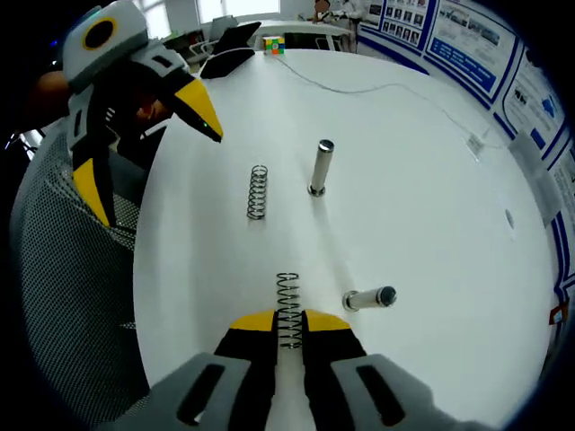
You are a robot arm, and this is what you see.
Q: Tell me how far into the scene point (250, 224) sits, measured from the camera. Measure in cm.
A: roughly 16.2cm
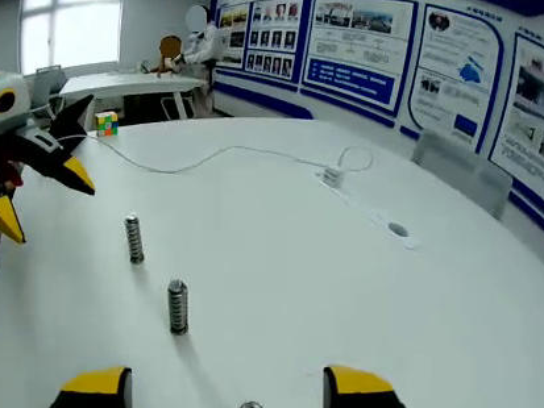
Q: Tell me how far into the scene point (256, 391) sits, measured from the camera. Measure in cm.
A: roughly 17.9cm
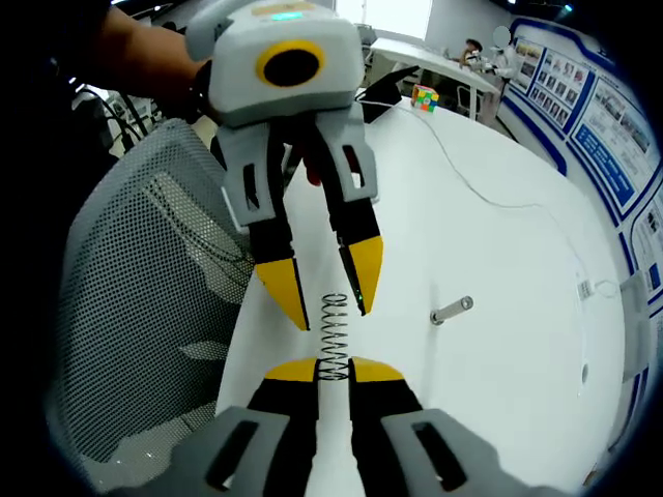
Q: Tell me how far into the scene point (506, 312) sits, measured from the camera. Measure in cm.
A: roughly 20.6cm
